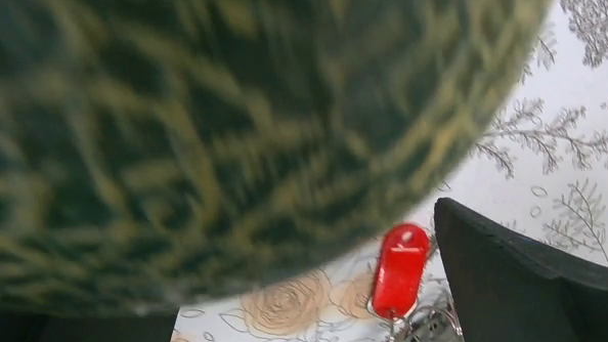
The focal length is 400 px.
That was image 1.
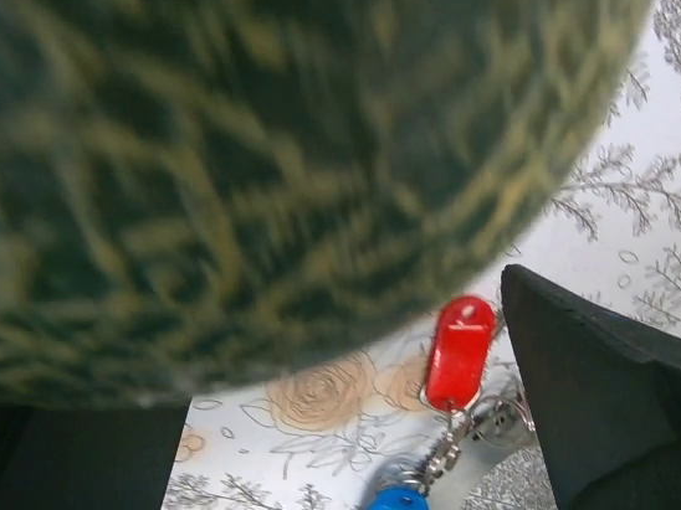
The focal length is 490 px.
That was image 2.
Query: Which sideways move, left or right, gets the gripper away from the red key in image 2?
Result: left
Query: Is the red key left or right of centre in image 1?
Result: right
